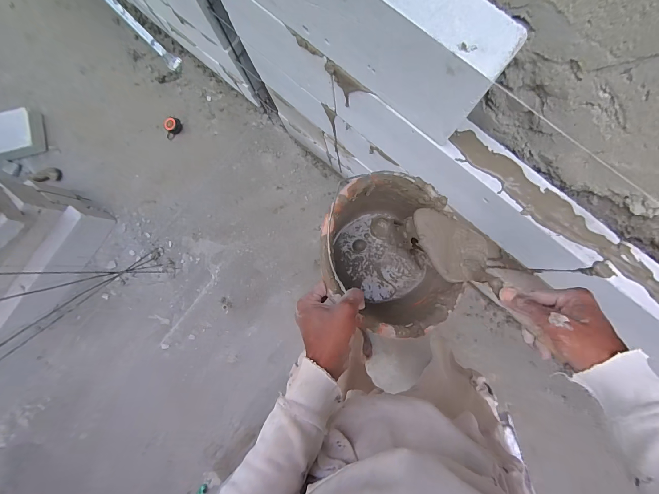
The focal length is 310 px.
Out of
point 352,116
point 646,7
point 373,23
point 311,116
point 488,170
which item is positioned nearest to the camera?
point 646,7

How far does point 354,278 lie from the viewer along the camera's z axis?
1.906 feet

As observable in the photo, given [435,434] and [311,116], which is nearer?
[435,434]

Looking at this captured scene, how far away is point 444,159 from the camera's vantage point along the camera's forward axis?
0.574 meters

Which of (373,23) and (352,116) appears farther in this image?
(352,116)

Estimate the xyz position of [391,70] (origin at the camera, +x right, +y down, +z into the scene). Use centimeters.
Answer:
(9.7, -27.6, 47.5)

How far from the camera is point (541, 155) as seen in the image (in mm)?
562

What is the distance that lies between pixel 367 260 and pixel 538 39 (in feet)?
1.314

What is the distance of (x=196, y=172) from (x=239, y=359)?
3.071 ft

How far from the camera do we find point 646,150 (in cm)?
41.5

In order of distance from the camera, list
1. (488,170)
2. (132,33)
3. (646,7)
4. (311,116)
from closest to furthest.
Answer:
1. (646,7)
2. (488,170)
3. (311,116)
4. (132,33)

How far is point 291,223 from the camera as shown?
1.447 meters

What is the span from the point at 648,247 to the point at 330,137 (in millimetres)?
806

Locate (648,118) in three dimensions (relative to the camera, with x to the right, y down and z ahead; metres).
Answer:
(0.402, -0.162, 0.384)

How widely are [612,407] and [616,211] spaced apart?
39.1 centimetres

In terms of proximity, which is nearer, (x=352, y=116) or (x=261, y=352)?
(x=352, y=116)

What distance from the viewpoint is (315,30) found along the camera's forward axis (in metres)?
0.543

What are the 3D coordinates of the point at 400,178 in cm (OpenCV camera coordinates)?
(11.3, -11.0, 48.7)

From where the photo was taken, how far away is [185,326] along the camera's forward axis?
1479 mm

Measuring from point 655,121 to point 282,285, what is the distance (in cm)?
129.1

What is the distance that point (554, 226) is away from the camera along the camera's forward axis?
53.3 cm

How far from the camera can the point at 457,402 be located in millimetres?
578

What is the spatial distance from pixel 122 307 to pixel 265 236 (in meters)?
0.796
